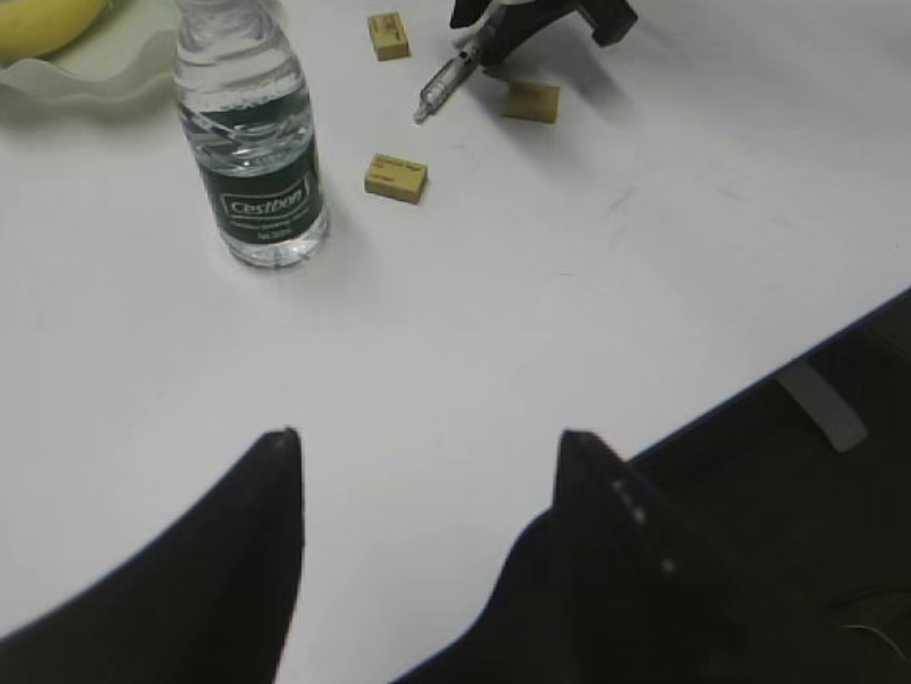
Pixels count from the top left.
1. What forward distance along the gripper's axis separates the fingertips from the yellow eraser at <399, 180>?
The yellow eraser at <399, 180> lies ahead of the gripper tips, along the gripper axis, by 12.9 inches.
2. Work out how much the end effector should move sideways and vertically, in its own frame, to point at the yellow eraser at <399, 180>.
In gripper coordinates, pointing the fingers straight at the yellow eraser at <399, 180> calls for a shift of 0.4 inches left and 1.1 inches down.
